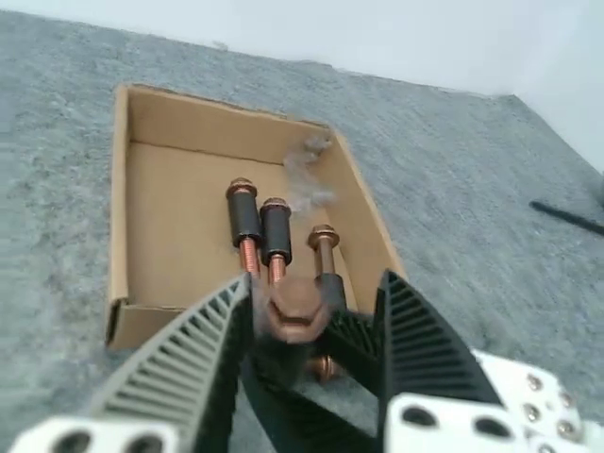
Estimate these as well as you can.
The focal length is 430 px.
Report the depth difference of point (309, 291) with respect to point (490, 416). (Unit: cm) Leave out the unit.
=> 4.5
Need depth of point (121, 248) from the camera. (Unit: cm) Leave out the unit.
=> 17.3
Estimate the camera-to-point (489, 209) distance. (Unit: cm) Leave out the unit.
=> 40.4
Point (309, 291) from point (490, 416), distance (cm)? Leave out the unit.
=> 5.7
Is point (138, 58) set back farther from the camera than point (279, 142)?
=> yes
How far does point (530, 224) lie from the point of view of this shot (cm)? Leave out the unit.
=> 41.3
